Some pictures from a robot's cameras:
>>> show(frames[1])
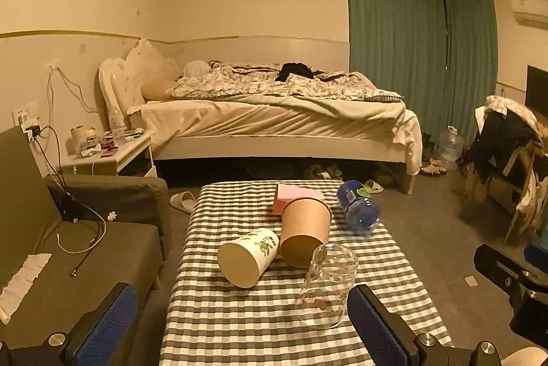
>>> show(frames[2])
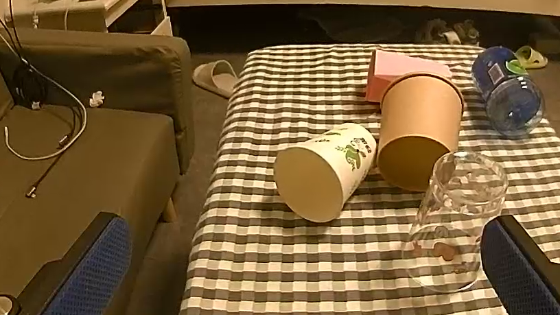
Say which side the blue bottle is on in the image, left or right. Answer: right
